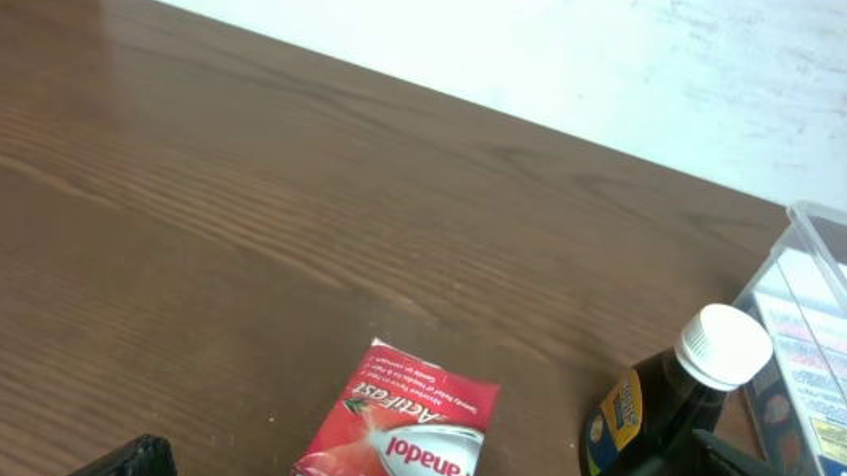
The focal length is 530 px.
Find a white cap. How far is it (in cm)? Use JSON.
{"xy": [725, 349], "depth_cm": 20.2}
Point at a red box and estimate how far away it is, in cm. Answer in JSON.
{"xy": [384, 468], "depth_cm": 21.7}
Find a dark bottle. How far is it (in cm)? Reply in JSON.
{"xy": [663, 402], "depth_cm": 22.3}
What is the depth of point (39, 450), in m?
0.225
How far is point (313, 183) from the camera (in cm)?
41.6
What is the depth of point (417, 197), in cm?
43.2
